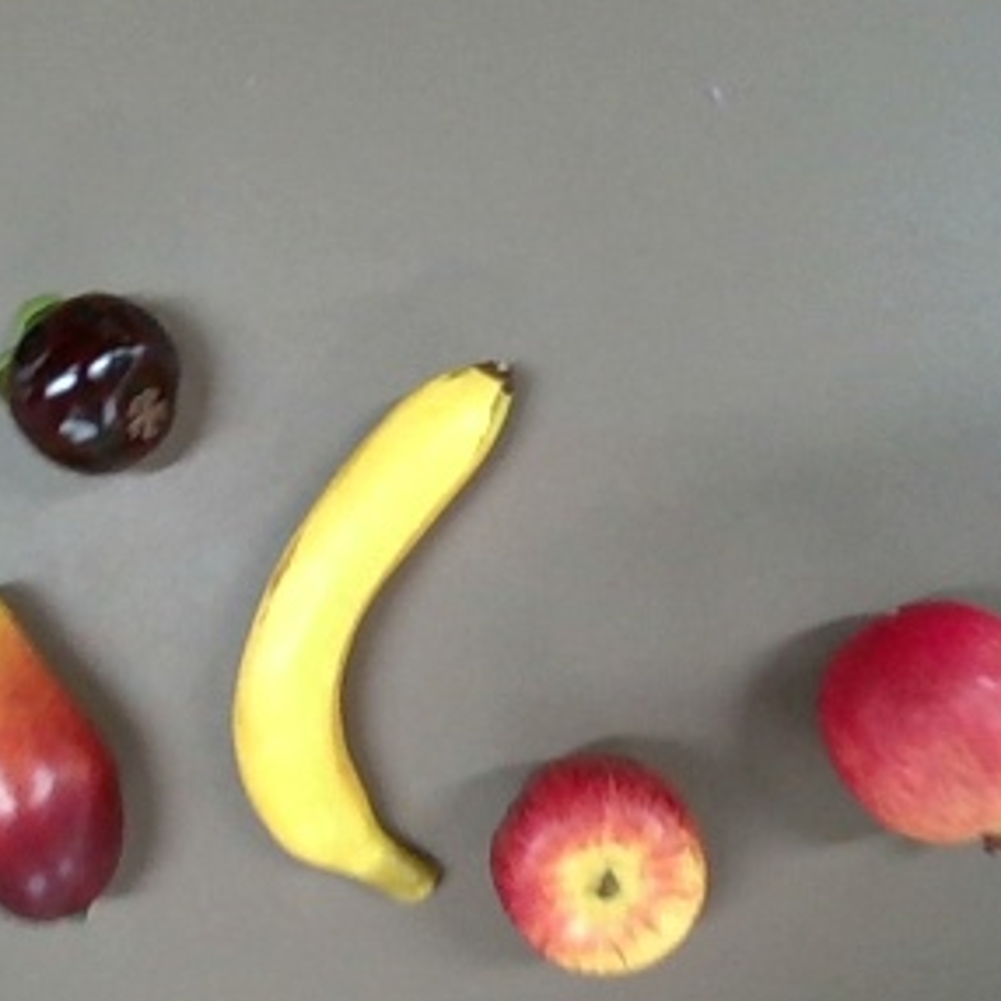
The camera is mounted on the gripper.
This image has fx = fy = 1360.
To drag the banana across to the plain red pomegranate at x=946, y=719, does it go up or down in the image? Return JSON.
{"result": "down"}
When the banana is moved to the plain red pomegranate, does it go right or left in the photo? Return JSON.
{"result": "right"}
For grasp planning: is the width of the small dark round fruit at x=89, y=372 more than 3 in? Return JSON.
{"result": false}
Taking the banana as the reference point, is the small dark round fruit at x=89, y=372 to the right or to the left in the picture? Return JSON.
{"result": "left"}
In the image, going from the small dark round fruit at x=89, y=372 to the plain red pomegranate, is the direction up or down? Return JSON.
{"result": "down"}
